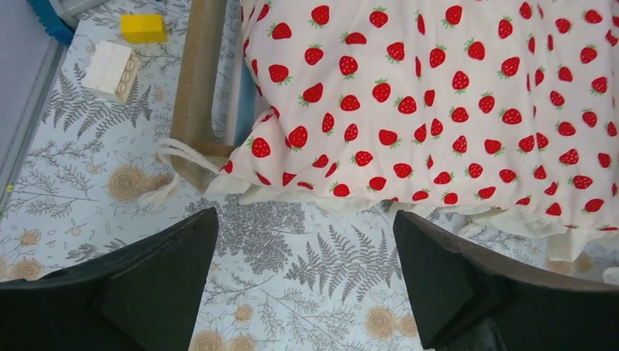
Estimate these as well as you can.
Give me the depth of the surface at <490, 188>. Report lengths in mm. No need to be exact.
Around 321 millimetres
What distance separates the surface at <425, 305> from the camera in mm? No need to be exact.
Around 112 millimetres
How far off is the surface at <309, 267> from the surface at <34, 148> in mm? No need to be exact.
Around 365 millimetres
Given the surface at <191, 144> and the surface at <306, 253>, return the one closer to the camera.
The surface at <191, 144>
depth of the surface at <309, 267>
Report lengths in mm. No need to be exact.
Around 402 millimetres
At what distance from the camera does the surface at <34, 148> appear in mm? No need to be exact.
Around 374 millimetres
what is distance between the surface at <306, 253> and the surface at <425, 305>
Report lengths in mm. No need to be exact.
Around 300 millimetres
